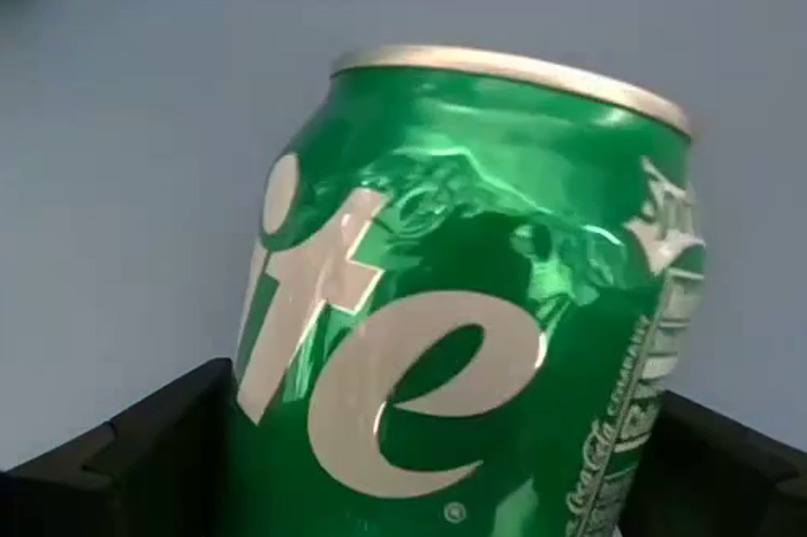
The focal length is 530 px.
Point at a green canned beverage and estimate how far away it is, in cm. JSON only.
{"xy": [477, 264], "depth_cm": 6.2}
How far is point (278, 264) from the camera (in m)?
0.072
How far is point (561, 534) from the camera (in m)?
0.068
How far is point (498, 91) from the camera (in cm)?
6.4
